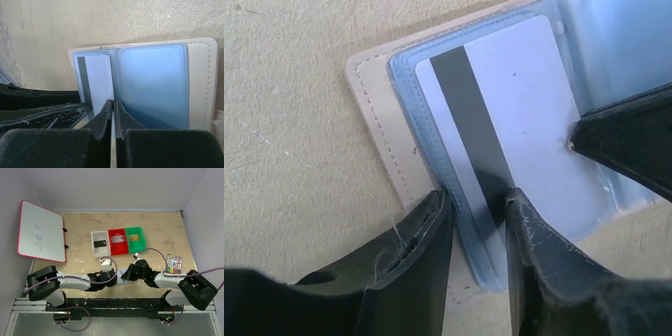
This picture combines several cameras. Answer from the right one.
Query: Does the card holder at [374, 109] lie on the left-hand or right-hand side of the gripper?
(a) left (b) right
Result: (a)
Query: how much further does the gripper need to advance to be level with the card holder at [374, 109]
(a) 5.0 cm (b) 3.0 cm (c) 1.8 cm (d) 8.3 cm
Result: (c)
